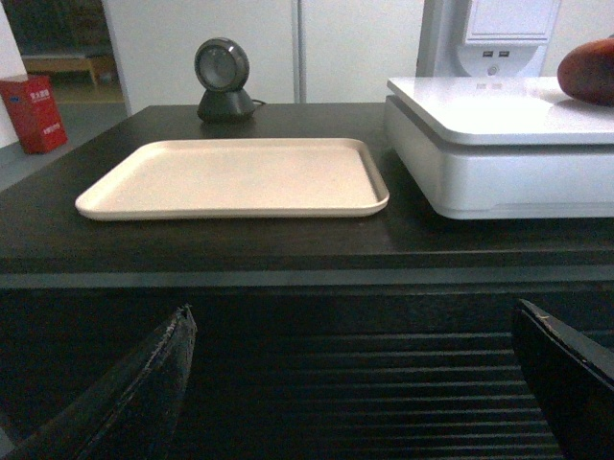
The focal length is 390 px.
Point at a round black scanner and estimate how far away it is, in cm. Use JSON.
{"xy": [222, 80], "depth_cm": 65.9}
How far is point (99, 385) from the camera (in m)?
0.073
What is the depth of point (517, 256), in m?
0.309
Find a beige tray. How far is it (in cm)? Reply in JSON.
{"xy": [235, 178], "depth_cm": 44.8}
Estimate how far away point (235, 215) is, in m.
0.357
